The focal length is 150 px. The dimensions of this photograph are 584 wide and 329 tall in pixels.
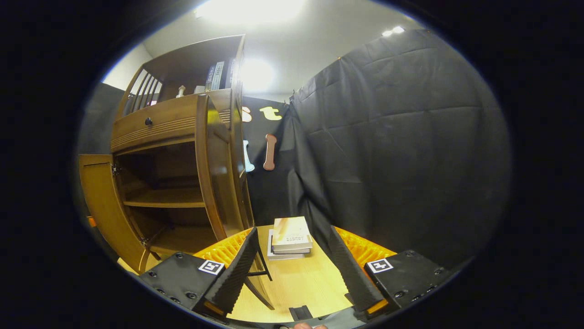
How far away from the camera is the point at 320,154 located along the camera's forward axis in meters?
1.069

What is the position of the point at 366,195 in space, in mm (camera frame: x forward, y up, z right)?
(701, -168, 391)

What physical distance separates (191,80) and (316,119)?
933 mm

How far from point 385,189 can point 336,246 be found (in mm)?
628

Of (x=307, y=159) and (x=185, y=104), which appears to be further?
(x=307, y=159)

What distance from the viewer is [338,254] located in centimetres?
10.3

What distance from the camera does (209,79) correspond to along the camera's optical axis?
0.417 m

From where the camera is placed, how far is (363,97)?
2.117ft

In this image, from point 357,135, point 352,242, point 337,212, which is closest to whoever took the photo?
point 352,242

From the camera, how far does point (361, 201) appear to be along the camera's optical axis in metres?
0.737

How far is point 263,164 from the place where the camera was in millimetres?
1052

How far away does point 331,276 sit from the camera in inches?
15.88

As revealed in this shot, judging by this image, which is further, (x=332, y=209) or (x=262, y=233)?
(x=332, y=209)

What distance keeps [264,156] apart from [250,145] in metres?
0.140

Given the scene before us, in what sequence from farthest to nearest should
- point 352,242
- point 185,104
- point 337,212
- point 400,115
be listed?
1. point 337,212
2. point 400,115
3. point 185,104
4. point 352,242

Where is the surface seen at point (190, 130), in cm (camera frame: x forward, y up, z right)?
(31.8, 11.7, -27.9)

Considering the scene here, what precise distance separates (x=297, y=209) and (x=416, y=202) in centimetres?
95.9

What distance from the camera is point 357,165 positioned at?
74.9 centimetres

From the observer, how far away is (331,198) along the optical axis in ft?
3.213

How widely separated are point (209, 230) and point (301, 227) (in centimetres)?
48.6

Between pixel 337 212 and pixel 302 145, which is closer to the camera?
pixel 337 212

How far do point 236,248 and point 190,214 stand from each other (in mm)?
784

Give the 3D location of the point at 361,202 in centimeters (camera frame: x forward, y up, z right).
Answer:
(73.7, -21.9, 37.9)
